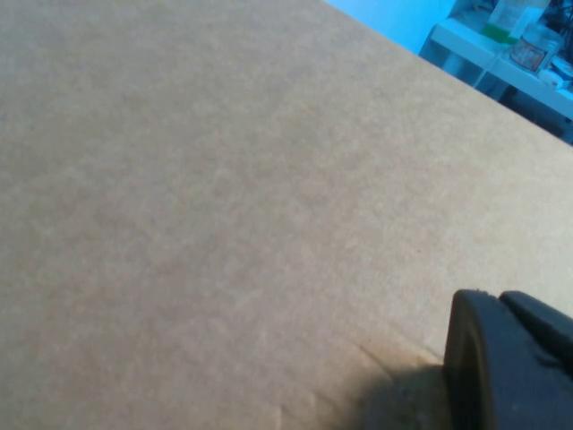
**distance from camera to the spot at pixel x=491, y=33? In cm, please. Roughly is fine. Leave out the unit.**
97

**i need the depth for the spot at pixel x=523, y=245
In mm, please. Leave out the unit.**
166

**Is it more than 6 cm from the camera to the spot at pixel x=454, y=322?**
yes

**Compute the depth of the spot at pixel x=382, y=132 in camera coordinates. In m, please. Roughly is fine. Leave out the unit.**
0.19

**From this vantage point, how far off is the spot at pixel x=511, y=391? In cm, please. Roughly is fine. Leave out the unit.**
8

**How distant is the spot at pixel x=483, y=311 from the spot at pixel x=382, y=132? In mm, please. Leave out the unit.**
95

